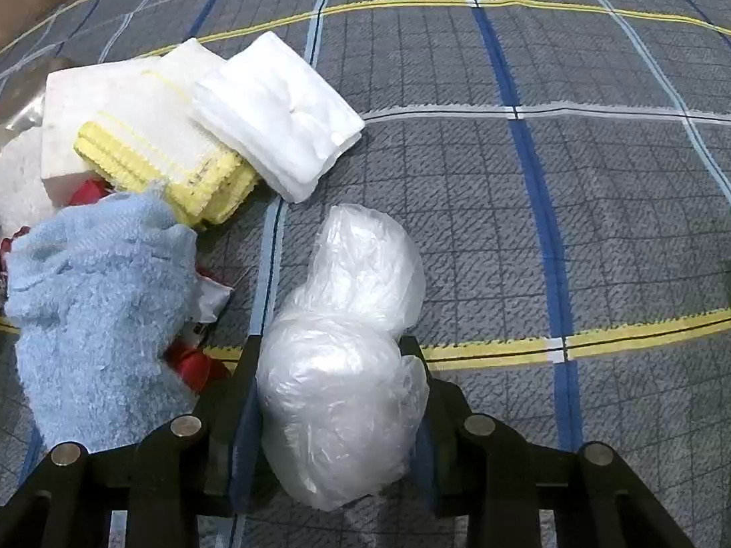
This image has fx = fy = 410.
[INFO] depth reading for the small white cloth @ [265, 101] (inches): 5.9
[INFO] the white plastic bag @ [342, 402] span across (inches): 1.4
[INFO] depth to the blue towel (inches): 4.0
